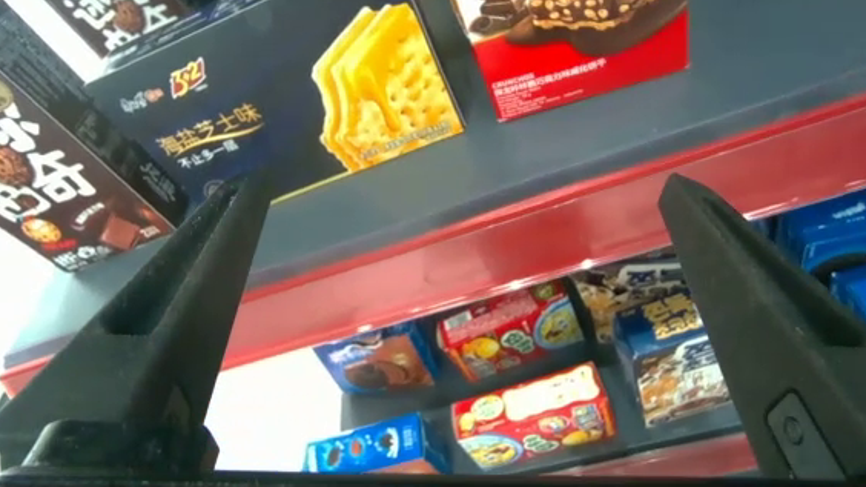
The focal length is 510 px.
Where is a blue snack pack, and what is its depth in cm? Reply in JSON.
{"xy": [383, 361], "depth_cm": 61.3}
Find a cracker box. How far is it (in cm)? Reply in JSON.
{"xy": [545, 415], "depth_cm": 48.8}
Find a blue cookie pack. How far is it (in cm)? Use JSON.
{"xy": [846, 232], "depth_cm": 45.9}
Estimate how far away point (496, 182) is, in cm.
24.7
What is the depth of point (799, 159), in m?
0.22
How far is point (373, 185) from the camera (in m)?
0.28
